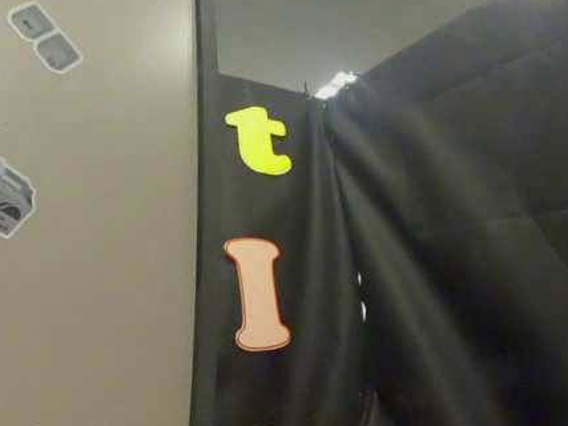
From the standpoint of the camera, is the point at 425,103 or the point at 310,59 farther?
the point at 310,59

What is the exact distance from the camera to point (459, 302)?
0.888 m

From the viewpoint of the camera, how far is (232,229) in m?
1.181

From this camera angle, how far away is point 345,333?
1.155 metres

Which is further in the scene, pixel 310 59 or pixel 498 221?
pixel 310 59

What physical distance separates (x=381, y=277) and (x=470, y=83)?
613 mm

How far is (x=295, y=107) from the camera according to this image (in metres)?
1.475

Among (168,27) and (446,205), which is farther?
(446,205)

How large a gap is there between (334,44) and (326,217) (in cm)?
84.0

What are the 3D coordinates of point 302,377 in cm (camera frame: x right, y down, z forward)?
(7.3, 50.0, 109.2)

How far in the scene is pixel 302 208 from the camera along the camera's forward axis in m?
1.315

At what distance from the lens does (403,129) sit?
44.57 inches

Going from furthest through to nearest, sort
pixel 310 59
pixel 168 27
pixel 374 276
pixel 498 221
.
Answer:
pixel 310 59, pixel 374 276, pixel 498 221, pixel 168 27

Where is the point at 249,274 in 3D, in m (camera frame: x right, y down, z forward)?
(-0.092, 0.191, 1.149)

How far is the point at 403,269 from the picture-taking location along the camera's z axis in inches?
41.57

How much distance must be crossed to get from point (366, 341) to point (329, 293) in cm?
19.1

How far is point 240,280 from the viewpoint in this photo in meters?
1.132

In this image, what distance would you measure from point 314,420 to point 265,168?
84.7 centimetres

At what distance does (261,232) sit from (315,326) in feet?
1.115

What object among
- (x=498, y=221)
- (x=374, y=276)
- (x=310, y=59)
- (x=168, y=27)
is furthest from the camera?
(x=310, y=59)

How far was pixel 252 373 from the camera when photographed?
106.1cm

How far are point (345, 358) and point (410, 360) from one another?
0.222 m

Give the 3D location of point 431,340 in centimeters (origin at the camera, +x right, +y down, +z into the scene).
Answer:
(36.8, 31.7, 93.0)
